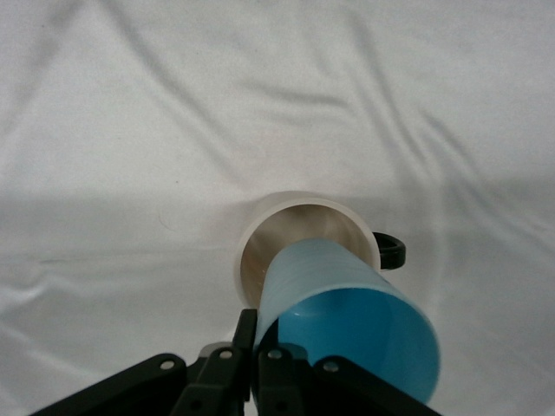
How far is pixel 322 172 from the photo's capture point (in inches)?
11.51

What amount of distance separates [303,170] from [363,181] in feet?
0.179

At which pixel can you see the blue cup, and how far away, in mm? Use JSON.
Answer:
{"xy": [347, 303], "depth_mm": 213}

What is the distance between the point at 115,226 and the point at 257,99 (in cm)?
16.0

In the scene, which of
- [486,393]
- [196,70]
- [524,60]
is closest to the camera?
[196,70]

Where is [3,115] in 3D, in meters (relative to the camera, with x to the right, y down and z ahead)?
(-0.217, -0.076, 0.262)

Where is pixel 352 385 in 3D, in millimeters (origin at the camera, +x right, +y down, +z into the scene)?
(22, 52, 100)

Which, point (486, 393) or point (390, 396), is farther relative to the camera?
point (486, 393)

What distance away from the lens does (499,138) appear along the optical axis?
0.988ft

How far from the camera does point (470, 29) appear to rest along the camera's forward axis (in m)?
0.284

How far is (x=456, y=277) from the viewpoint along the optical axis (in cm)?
31.9

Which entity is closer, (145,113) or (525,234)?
(145,113)

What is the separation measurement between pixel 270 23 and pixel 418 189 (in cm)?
19.0

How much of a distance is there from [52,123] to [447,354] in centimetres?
41.3

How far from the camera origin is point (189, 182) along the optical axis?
284 millimetres

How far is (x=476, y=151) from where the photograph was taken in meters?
0.301

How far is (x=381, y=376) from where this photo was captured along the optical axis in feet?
0.538

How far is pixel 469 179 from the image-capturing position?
12.01 inches
